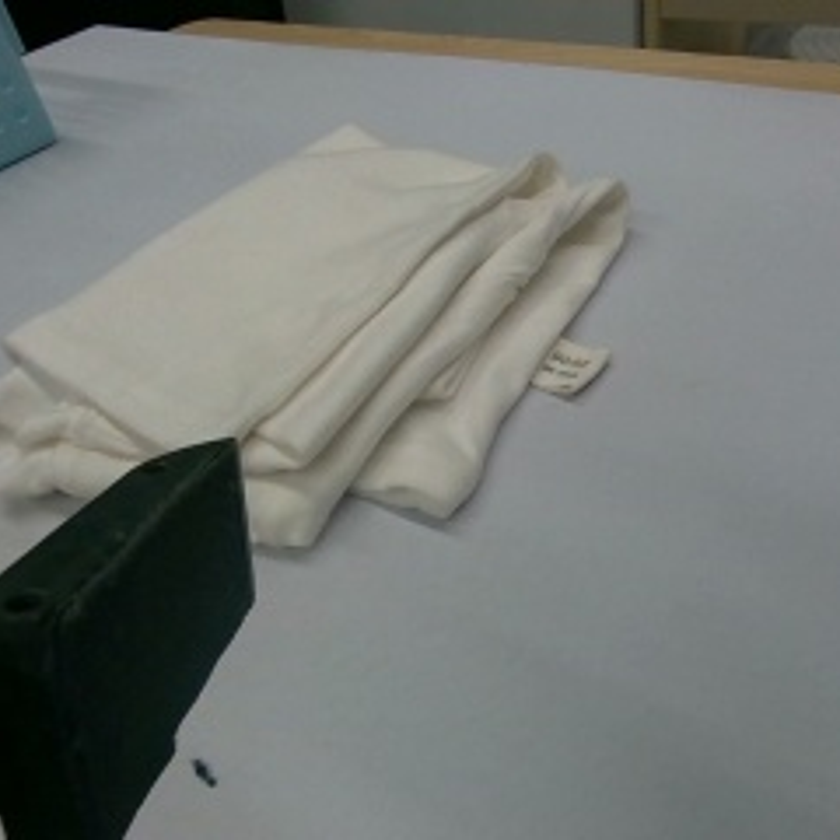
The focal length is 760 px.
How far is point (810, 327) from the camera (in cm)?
23.3
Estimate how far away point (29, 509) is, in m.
0.215
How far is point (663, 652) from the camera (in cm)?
16.1
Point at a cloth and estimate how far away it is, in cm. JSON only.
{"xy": [309, 309], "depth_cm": 23.1}
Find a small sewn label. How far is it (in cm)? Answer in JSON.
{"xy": [572, 362], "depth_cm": 23.3}
